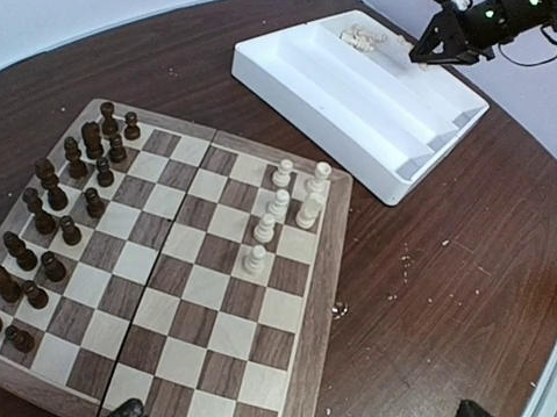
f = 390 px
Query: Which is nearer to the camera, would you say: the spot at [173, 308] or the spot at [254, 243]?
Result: spot at [173, 308]
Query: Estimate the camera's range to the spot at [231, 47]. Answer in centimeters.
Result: 51.6
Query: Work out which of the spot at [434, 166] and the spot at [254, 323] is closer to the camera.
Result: spot at [254, 323]
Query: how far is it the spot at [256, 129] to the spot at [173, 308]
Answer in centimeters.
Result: 23.1
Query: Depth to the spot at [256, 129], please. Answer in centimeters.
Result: 43.1
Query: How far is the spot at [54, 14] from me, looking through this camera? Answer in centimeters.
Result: 43.9
